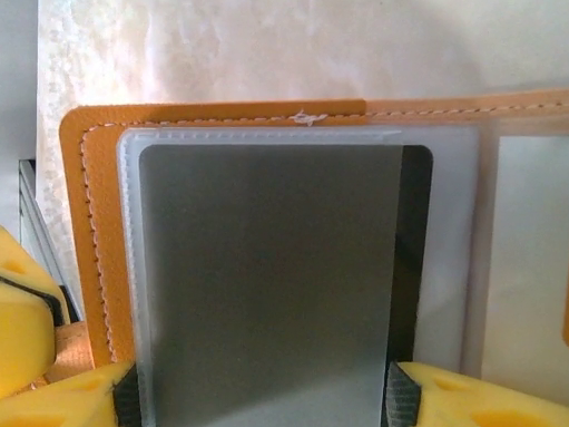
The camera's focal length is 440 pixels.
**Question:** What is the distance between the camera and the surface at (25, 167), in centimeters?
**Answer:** 52.8

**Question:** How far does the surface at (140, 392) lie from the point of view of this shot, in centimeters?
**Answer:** 8.7

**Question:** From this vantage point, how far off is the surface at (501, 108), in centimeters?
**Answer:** 8.4

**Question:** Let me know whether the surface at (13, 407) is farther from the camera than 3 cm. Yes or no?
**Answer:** Yes

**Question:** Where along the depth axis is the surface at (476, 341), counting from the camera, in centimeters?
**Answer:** 9.0

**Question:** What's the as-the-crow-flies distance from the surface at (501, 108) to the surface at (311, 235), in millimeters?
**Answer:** 43

